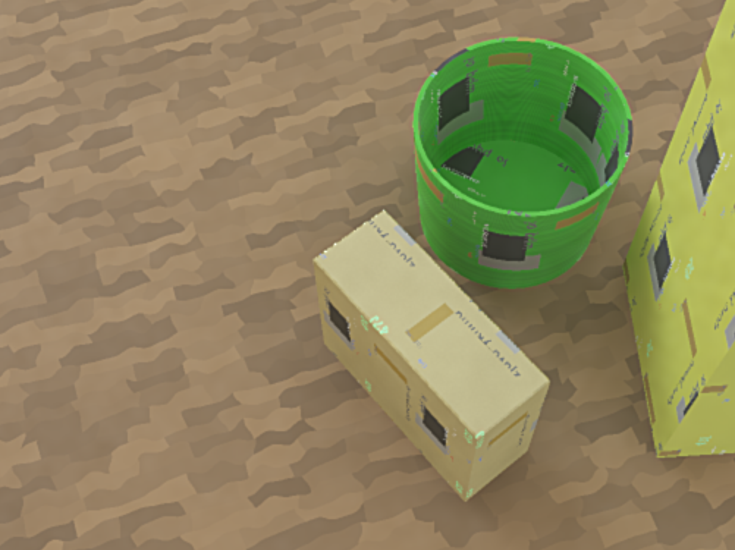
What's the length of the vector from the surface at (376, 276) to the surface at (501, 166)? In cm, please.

16 centimetres

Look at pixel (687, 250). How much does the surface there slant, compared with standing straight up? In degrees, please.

0°

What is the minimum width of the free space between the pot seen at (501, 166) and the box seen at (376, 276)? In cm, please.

3 centimetres

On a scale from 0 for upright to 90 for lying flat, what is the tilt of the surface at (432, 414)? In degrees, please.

0°

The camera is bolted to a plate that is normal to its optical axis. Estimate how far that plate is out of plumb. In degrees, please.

61°

